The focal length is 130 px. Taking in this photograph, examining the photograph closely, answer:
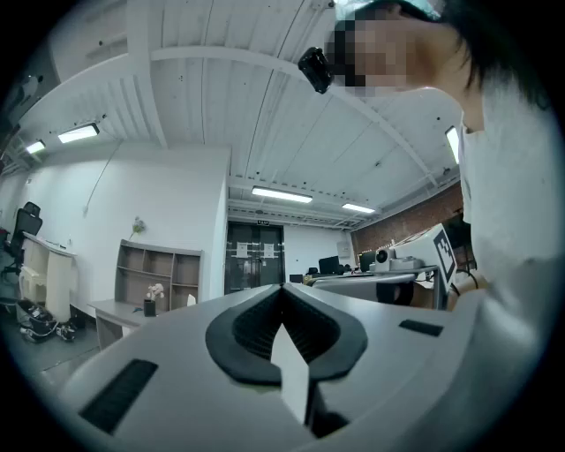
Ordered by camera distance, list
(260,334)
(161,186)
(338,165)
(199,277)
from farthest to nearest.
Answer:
(338,165), (161,186), (199,277), (260,334)

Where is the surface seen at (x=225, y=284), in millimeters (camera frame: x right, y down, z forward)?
(-1606, 1749, 3432)

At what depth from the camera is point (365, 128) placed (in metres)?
1.499

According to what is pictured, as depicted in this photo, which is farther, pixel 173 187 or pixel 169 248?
pixel 173 187

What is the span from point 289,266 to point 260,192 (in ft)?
9.033

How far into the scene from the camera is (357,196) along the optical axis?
10.880ft

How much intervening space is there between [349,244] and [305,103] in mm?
5044

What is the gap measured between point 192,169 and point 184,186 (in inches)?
10.72

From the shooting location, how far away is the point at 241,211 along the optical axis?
12.527 ft

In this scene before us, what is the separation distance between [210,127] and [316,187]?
2.362 metres

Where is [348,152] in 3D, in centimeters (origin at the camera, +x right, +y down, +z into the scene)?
(112.0, -120.6, 195.9)

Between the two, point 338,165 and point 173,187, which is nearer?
point 173,187

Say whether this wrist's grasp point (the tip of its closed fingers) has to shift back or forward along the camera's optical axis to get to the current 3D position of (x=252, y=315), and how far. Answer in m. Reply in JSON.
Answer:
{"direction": "back", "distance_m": 0.039}

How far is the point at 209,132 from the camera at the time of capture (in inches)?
59.70

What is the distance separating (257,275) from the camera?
12.533ft

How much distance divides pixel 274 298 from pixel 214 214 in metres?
1.515

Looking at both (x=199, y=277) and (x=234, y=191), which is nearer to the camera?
(x=199, y=277)

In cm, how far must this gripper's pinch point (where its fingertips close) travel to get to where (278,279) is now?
423.3

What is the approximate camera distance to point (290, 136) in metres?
1.704

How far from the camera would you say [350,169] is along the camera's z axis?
2367 millimetres

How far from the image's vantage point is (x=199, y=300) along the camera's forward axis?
3.147 ft

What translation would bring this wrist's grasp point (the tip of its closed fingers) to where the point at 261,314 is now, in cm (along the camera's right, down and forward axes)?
(-2.2, 0.9, -3.0)

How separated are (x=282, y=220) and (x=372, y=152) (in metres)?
3.035

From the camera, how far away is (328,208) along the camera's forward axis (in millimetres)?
3853

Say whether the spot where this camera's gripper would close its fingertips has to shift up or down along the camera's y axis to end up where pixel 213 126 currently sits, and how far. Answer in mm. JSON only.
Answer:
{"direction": "up", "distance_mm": 1357}

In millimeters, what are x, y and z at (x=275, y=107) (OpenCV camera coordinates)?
(-73, -1393, 1293)

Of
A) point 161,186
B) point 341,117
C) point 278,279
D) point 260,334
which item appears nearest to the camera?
point 260,334
